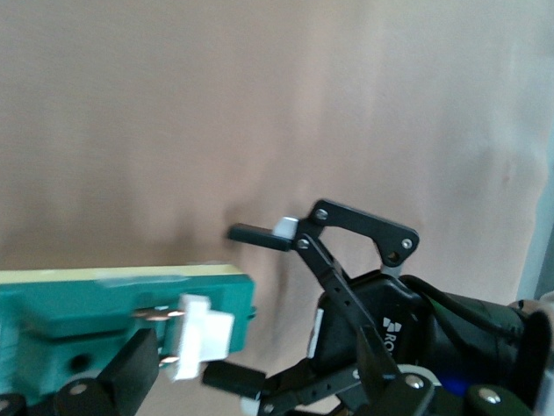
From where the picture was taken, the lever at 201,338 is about 17 cm away.
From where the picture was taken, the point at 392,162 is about 30 cm away.
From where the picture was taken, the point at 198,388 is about 23 cm away.
